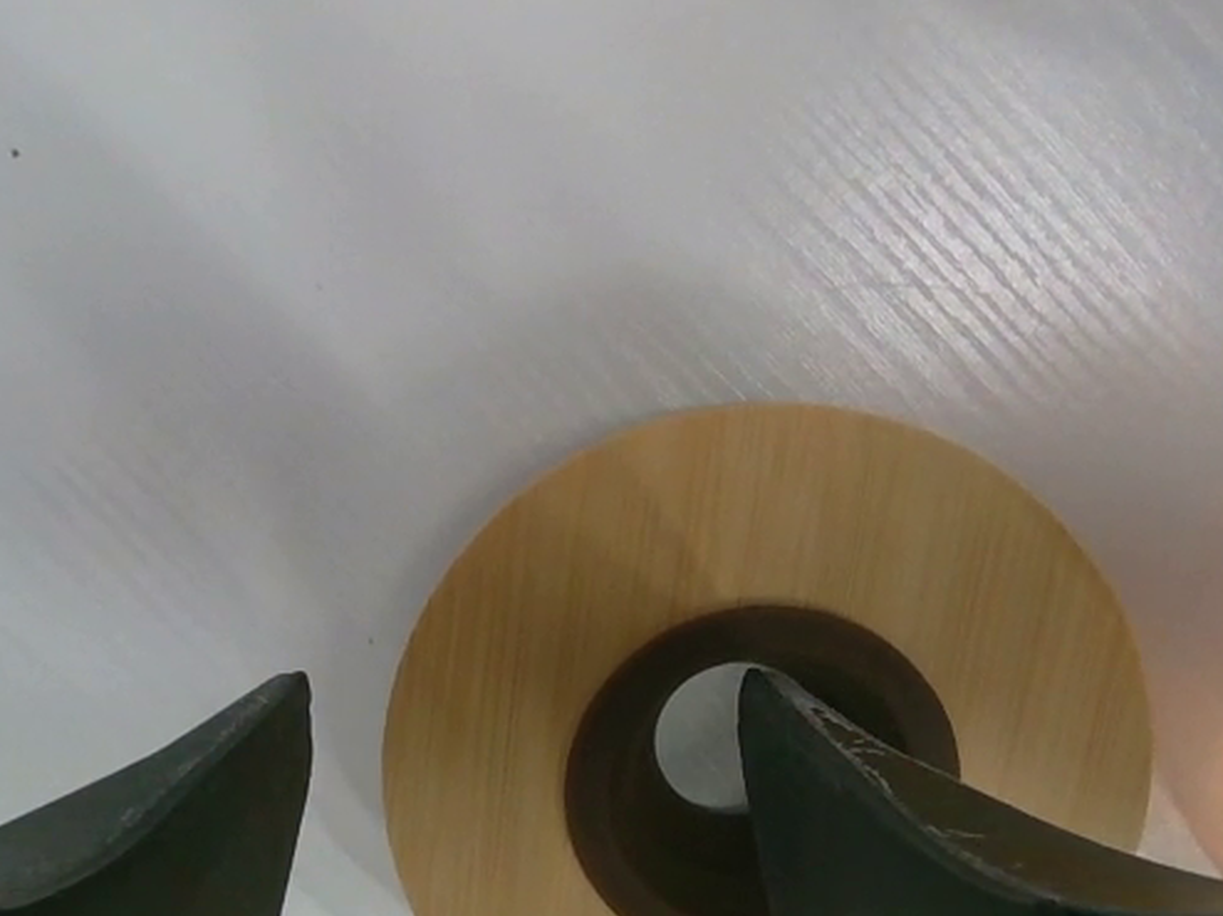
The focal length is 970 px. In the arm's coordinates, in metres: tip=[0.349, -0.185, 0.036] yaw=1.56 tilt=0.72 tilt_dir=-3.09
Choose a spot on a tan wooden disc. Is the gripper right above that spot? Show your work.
Tan wooden disc: at (860, 518)
Spot straight below the gripper: (524, 689)
Offset right in the picture ≈ 0.050 m
Offset up in the picture ≈ 0.028 m
Picture right, in the arm's axes = (cos(yaw), sin(yaw)) = (cos(1.56), sin(1.56)) = (0.011, 1.000)
Picture up, in the arm's axes = (-sin(yaw), cos(yaw)) = (-1.000, 0.011)
Move = offset right × picture right + offset up × picture up = 0.050 × (0.011, 1.000) + 0.028 × (-1.000, 0.011) = (-0.027, 0.050) m
Target = tip + move = (0.349, -0.185) + (-0.027, 0.050) = (0.322, -0.135) m
Distance to move = √((-0.027)² + 0.050²) = 0.057 m
Lined up (within 0.02 m)? 0.057 ≥ 0.02, so no
